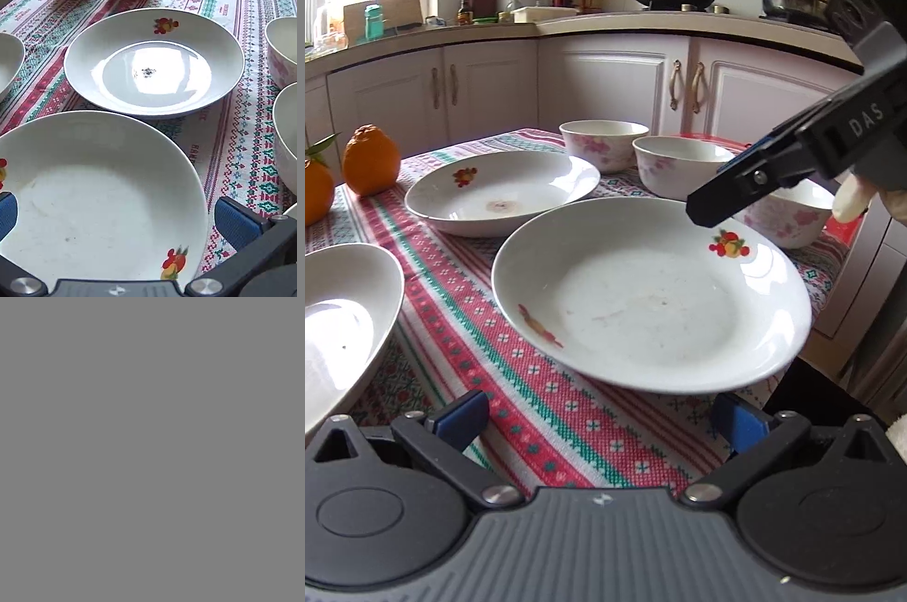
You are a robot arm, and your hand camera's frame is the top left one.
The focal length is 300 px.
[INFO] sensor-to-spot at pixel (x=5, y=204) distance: 0.115 m
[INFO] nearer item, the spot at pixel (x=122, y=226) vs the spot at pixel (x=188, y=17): The spot at pixel (x=122, y=226)
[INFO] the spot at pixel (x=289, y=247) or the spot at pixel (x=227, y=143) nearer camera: The spot at pixel (x=289, y=247)
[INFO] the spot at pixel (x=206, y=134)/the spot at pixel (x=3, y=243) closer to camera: The spot at pixel (x=3, y=243)
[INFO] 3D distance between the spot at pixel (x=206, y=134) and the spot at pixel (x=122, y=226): 0.110 m
